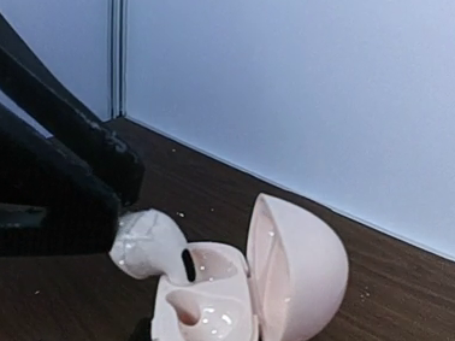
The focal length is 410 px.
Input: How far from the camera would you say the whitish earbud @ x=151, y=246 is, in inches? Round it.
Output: 3 in.
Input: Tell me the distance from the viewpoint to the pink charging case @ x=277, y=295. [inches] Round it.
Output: 3 in.
